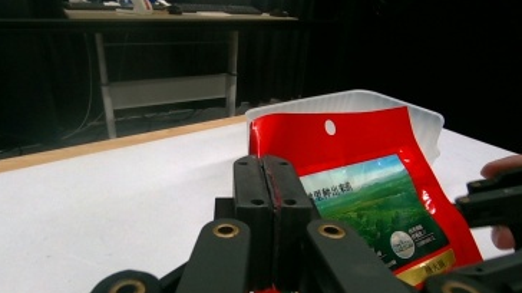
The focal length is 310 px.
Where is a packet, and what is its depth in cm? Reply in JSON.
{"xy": [354, 155], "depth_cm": 16.3}
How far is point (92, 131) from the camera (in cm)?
185.3
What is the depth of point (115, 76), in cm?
168.7
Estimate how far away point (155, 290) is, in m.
0.06
